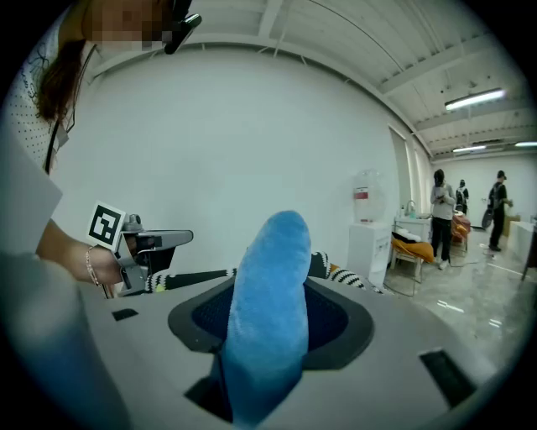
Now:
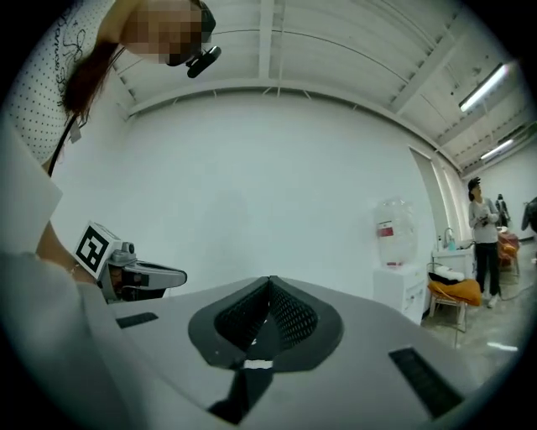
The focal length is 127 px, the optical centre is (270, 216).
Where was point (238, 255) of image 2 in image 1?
[244, 214]
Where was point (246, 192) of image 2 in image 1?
[247, 153]
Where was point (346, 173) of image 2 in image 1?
[333, 142]
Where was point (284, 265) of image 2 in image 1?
hidden
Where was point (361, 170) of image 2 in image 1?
[345, 142]
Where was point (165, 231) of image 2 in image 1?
[160, 198]
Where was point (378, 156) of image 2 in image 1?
[360, 131]
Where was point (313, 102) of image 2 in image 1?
[308, 68]
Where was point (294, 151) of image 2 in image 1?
[291, 116]
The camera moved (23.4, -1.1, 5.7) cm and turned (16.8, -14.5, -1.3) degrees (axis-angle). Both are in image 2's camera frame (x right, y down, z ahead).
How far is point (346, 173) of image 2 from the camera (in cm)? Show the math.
Match in image 1: (333, 142)
Lens distortion: too large to triangulate
Estimated depth ≈ 94.8 cm
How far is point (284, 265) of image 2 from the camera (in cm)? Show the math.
Match in image 1: hidden, so can't triangulate
Estimated depth ≈ 75.2 cm
